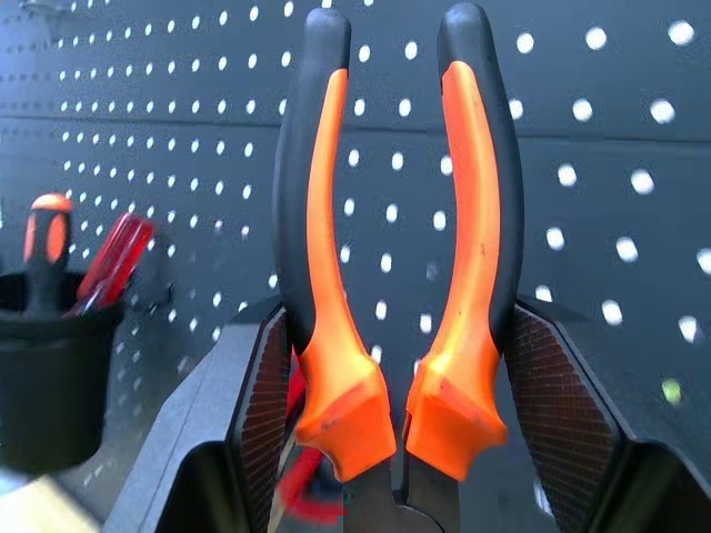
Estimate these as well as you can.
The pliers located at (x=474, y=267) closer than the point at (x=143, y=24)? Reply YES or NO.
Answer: YES
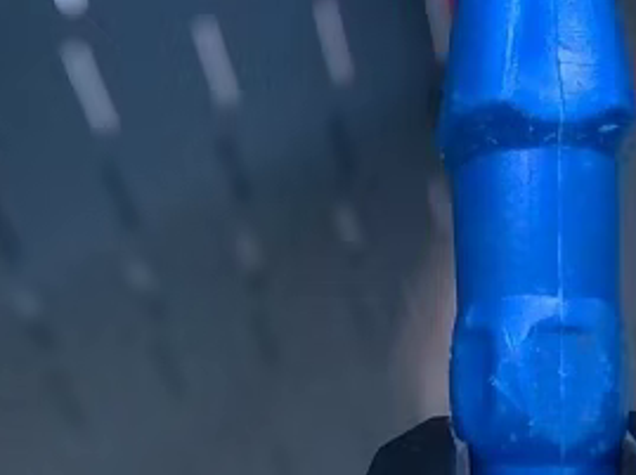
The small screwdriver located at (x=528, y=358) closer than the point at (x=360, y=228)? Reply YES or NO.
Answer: YES
